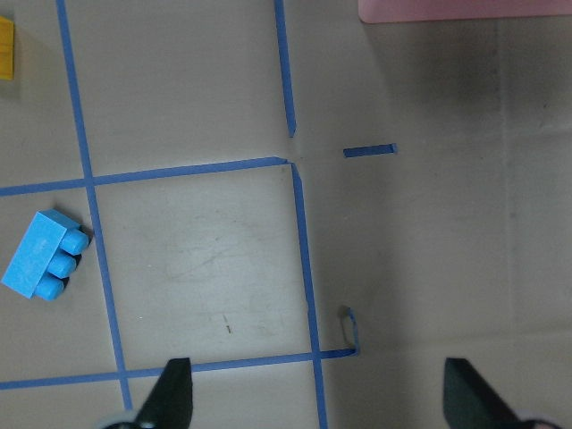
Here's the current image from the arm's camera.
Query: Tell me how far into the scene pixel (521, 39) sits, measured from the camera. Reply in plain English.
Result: The camera depth at pixel (521, 39) is 45.6 cm.
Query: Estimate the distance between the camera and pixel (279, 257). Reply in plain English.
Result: Pixel (279, 257) lies at roughly 49.0 cm from the camera.
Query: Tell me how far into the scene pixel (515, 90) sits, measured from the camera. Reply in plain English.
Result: Pixel (515, 90) sits 46.3 cm from the camera.
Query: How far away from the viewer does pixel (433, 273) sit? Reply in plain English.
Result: The depth of pixel (433, 273) is 49.0 cm.
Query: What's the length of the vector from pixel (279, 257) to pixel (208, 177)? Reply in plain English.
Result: A string stretched from pixel (279, 257) to pixel (208, 177) would measure 12.5 cm.
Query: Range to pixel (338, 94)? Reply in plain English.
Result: Looking through the camera, pixel (338, 94) is about 46.6 cm away.
